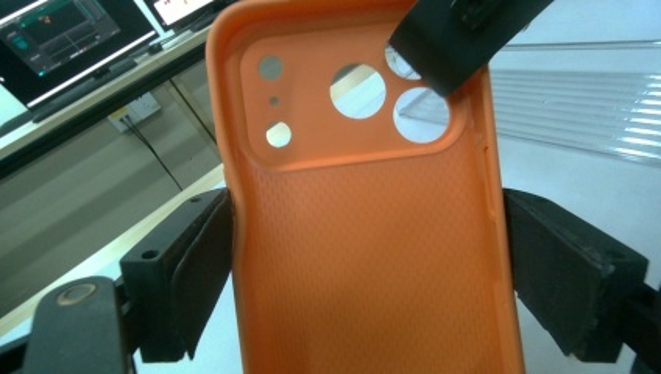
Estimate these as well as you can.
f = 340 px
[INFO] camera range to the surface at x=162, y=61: 124.7 centimeters
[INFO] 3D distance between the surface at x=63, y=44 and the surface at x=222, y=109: 175.7 centimeters
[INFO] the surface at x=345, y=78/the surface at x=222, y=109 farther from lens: the surface at x=345, y=78
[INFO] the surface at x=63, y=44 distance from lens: 136.8 centimeters
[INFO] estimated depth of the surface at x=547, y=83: 28.4 centimeters
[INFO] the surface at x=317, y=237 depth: 9.0 centimeters
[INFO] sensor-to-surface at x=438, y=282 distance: 8.7 centimeters
